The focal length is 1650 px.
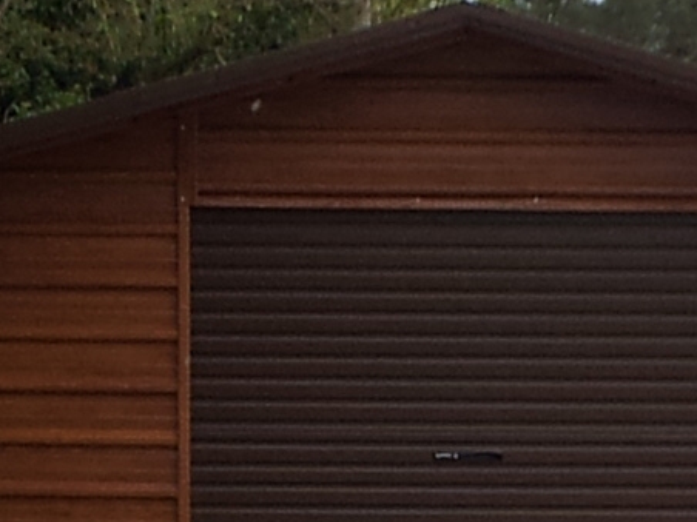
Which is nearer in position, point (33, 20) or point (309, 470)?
point (309, 470)

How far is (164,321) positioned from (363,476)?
1.11 metres

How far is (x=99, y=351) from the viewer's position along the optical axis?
728 cm

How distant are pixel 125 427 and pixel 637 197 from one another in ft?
8.03

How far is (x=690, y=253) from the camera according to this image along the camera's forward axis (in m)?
7.13

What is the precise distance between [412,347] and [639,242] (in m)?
1.10

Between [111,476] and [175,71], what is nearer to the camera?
[111,476]

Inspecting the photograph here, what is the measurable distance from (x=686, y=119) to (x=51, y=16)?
9357 millimetres

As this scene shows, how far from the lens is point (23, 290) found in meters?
7.30

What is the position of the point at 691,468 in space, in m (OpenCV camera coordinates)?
(1.50, 0.91, 7.10)

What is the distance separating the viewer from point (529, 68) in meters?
7.14

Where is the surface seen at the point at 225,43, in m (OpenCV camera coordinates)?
(-1.12, -2.00, 15.47)

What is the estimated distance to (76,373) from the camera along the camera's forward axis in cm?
729

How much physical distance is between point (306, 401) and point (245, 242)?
29.3 inches

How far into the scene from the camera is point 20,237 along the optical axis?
7294 mm

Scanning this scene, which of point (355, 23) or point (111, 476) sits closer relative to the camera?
point (111, 476)

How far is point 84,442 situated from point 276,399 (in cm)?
85

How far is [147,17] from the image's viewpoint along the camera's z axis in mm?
15083

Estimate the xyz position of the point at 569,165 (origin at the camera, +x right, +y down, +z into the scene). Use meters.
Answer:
(0.96, -0.42, 7.14)

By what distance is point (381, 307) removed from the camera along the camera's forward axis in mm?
7278

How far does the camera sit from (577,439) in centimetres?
719
